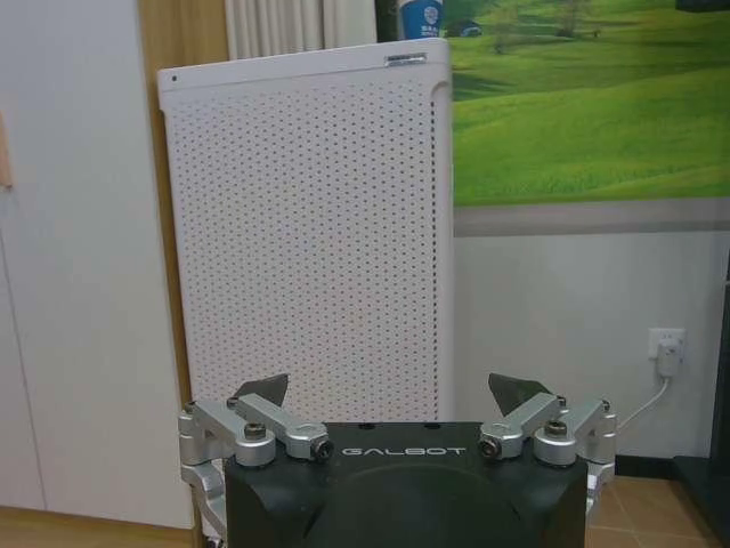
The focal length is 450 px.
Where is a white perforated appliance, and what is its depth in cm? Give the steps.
Position in the image: (310, 159)
Edges: (178, 254), (451, 228)
Apparent size = sqrt((451 - 178)**2 + (254 - 228)**2) = 274 px
True size ~ 54.2 cm
Distance from the camera = focal length * true size / apparent size = 450 * 54.2 / 274 = 89.0 cm
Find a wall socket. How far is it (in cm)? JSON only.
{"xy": [657, 333], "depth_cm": 119.0}
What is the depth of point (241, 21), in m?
1.149
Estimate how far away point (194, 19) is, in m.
1.023
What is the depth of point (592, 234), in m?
1.189
